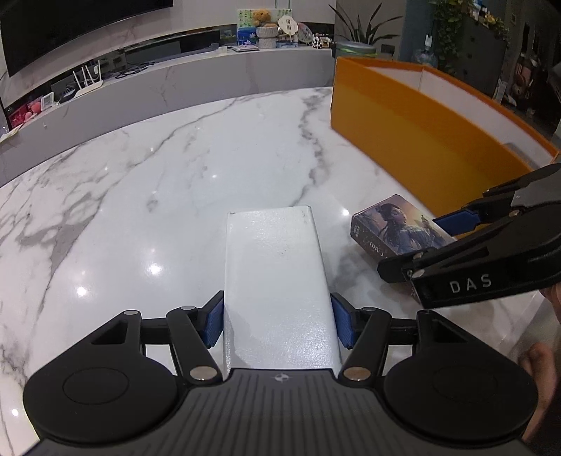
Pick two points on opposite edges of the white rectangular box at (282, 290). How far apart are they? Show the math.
Real span: about 5.2 cm
Endpoints: (224, 290), (328, 290)
Apparent span = 328 - 224 = 104 px
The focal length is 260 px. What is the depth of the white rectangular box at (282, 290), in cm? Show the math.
Depth = focal length * real span / apparent span = 260 * 5.2 / 104 = 13.0 cm
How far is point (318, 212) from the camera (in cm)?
23.9
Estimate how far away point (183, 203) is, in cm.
24.8
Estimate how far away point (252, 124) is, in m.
0.36
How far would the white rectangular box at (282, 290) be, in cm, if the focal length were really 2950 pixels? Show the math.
Depth = focal length * real span / apparent span = 2950 * 5.2 / 104 = 147.5 cm
